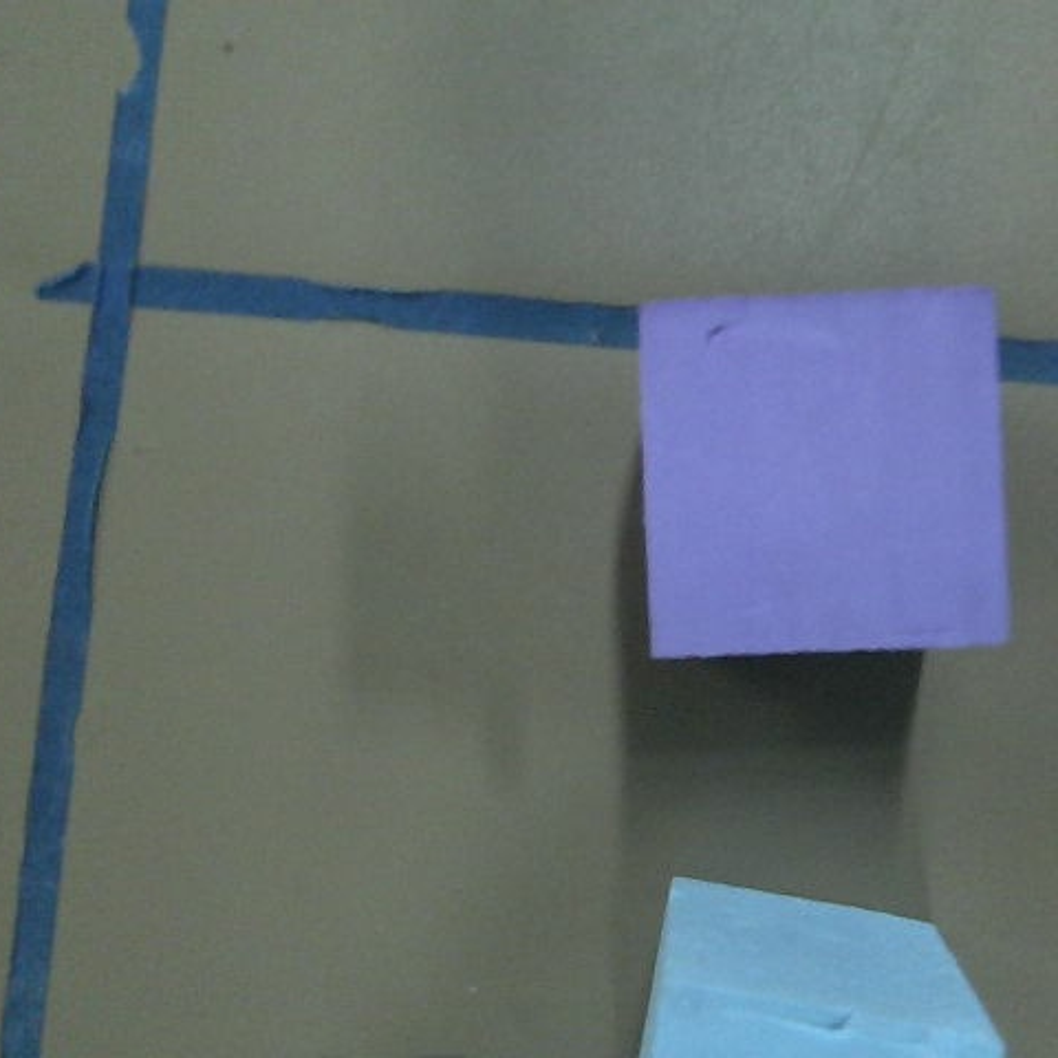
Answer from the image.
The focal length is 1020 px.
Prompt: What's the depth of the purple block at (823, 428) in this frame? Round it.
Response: 7 in.

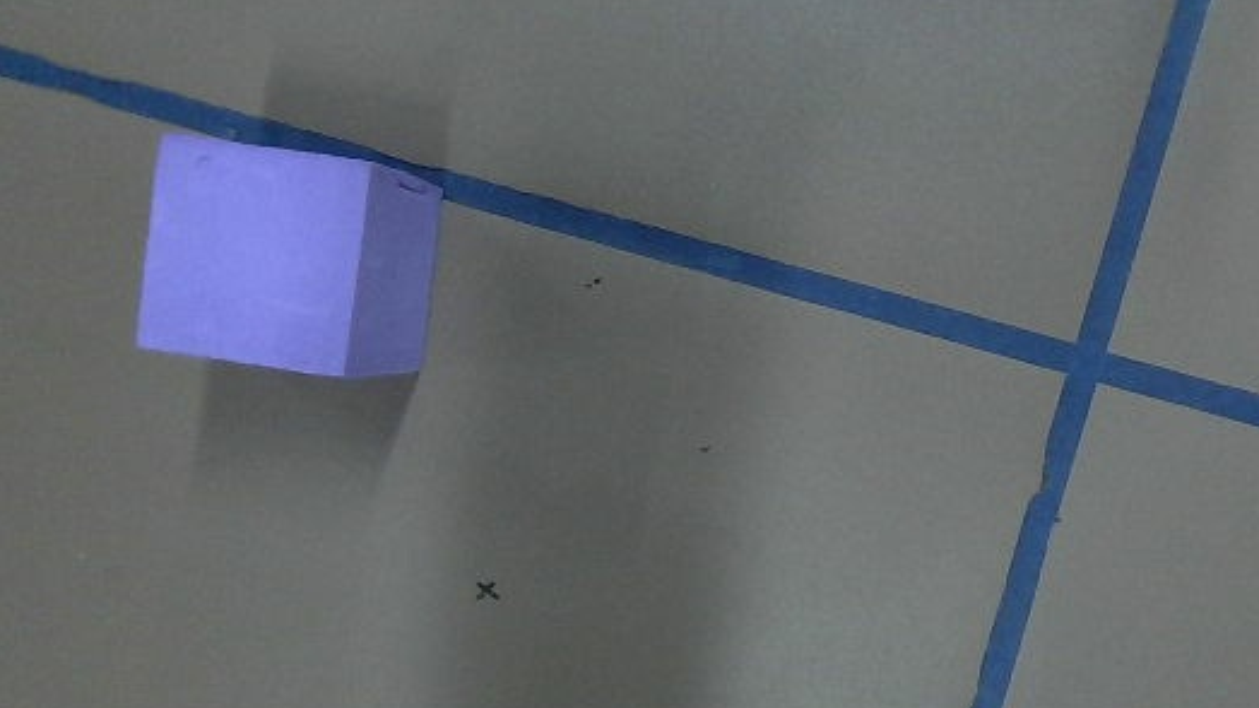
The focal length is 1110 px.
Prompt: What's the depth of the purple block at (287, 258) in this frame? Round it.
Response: 12 in.

